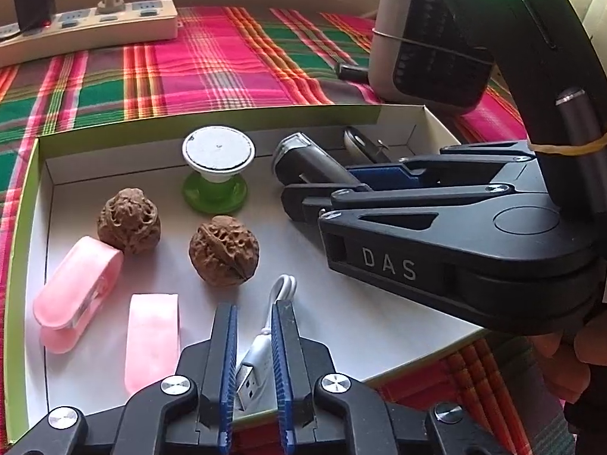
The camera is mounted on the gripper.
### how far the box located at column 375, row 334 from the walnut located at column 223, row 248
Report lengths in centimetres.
~7.7 cm.

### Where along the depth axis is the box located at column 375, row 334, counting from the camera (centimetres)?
~14.9 cm.

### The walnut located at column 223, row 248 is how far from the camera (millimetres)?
~143 mm.

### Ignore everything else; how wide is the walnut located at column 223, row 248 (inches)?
~1.1 in.

